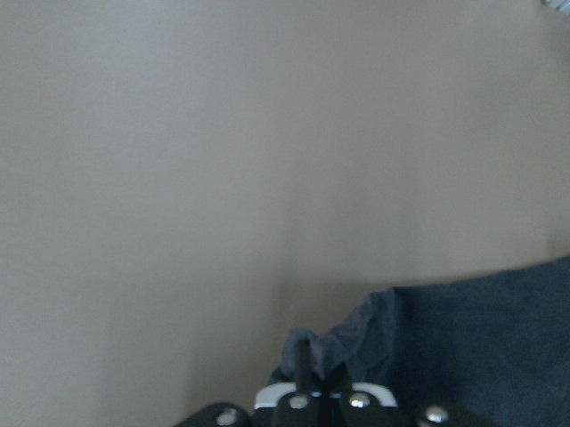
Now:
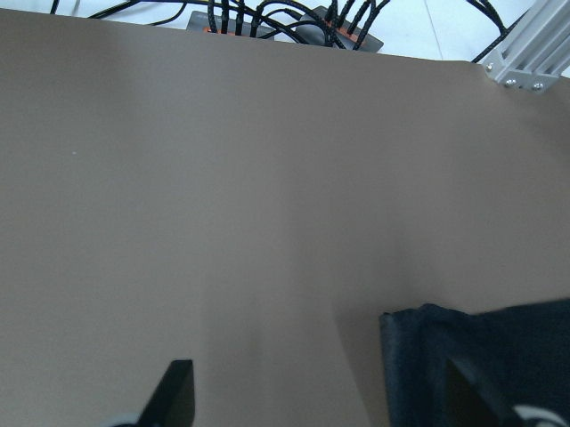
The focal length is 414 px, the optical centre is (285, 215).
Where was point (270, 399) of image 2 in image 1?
[329, 151]
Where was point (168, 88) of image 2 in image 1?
out of view
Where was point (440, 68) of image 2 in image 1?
out of view
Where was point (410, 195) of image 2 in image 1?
[505, 26]
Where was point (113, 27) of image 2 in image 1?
out of view
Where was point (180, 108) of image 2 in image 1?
out of view
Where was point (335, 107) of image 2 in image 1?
out of view
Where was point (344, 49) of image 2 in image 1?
out of view
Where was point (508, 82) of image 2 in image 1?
out of view
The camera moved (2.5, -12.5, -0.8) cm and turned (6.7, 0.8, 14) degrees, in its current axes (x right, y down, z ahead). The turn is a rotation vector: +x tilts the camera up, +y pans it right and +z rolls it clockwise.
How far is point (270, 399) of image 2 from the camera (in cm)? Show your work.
In image 1: (329, 151)
Lens distortion: small
Without the rotation = (329, 151) rotated by (-6.7, -0.8, -14) degrees = (312, 192)
Disparity in y = 192 - 399 = -207 px
Pixels from centre = 192 - 215 = -23 px
Depth = (focal length · move down - pixels from centre · move ahead) / disparity = (414 · (-12.5) - (-23) · (-0.8)) / (-207) = (-5175 - 18.4) / (-207) = -5193.4 / (-207) = 25.1 cm
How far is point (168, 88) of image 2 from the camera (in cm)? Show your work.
In image 1: out of view, so can't triangulate
Depth by eye ≈ 33.3 cm
